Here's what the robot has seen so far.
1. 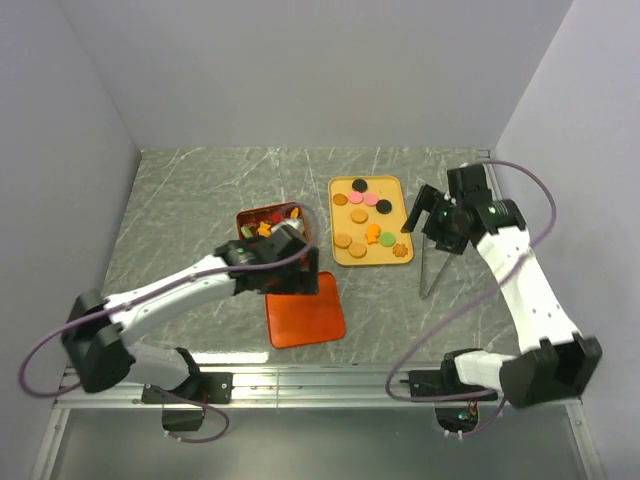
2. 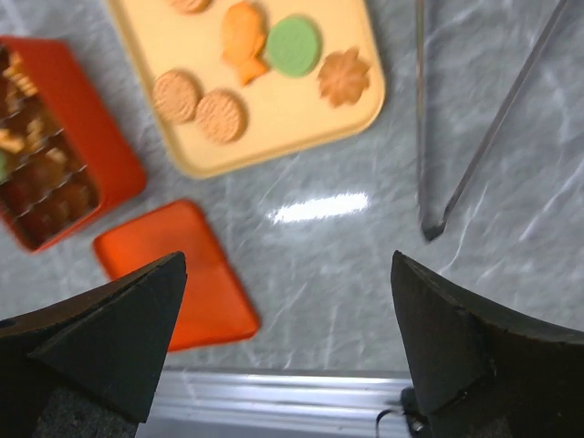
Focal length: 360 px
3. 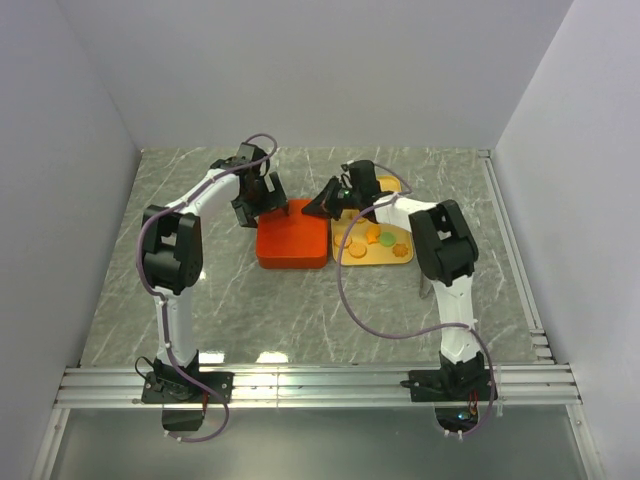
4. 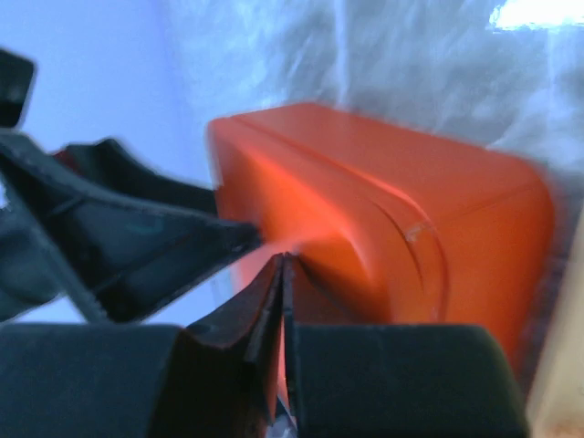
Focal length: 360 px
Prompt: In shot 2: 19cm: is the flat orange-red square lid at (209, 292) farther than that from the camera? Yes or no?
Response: yes

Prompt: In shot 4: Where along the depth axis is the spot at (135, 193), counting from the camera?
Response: approx. 25.7cm

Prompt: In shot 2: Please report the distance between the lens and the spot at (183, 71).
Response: approx. 33.7cm

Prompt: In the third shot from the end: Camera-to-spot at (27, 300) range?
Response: approx. 58.2cm

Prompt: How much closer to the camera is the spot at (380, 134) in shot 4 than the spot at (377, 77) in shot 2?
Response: 12.7cm

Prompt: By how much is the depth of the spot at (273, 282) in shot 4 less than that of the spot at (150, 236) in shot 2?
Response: 32.5cm

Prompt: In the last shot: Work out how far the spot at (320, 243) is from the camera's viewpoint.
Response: approx. 11.3cm

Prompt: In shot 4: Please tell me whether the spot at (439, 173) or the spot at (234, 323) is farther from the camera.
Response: the spot at (439, 173)

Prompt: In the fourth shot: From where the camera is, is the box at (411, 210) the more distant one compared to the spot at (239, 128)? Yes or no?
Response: no

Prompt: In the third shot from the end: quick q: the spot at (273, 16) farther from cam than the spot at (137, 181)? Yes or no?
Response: no

